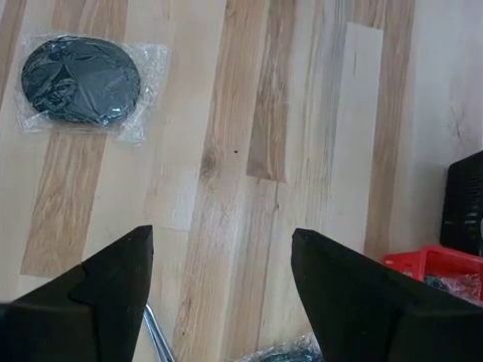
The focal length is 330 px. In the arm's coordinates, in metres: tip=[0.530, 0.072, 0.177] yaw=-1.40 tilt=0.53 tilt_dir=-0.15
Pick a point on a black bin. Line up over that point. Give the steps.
Black bin: pixel (474, 172)
Going straight down, the gripper lands at: (167, 232)
Gap right in the picture ≈ 0.288 m
Gap up in the picture ≈ 0.056 m
Picture right, in the arm's axes = (cos(yaw), sin(yaw)) = (cos(-1.40), sin(-1.40)) = (0.170, -0.985)
Picture up, in the arm's axes = (-sin(yaw), cos(yaw)) = (0.985, 0.170)
Move = gap right × picture right + gap up × picture up = 0.288 × (0.170, -0.985) + 0.056 × (0.985, 0.170) = (0.104, -0.274) m
Goal = tip + move = (0.530, 0.072) + (0.104, -0.274) = (0.634, -0.202) m
Length of the move = √(0.104² + (-0.274)²) = 0.293 m
Already lined up (within 0.02 m)? 0.293 ≥ 0.02, so no
